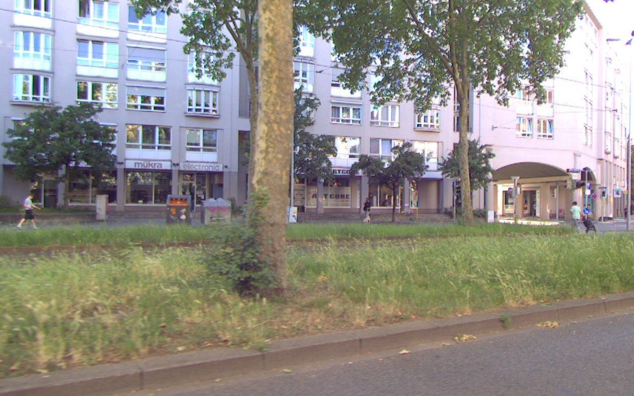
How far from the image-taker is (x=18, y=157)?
27435mm

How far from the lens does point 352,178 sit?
43.3 m

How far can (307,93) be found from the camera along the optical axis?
3342 cm

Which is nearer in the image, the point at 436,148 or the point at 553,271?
the point at 553,271

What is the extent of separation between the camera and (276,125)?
6.31 m

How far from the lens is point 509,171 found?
55.3 m

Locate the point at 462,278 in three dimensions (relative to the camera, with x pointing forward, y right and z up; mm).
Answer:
(7541, 2171, -1159)

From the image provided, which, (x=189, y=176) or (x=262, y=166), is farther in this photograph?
(x=189, y=176)

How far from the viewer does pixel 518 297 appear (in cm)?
659

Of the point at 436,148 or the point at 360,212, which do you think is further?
the point at 436,148

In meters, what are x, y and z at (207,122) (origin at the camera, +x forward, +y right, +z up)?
(37.39, -7.97, 5.27)

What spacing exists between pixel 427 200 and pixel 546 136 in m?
13.0

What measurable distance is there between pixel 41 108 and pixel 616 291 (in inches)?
1408

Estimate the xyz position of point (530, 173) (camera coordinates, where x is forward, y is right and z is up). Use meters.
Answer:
(52.95, 22.51, 2.48)

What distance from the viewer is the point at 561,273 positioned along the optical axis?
7.64 meters

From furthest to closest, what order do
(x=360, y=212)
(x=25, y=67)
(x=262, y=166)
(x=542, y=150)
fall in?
(x=542, y=150) → (x=360, y=212) → (x=25, y=67) → (x=262, y=166)

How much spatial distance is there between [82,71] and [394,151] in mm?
22077

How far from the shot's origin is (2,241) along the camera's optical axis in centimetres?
1318

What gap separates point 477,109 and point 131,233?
36.3 m

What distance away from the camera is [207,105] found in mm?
37104

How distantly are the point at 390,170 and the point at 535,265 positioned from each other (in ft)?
89.5

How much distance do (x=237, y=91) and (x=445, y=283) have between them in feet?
115

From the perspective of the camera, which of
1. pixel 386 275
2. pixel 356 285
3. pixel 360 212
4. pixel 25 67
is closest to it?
pixel 356 285
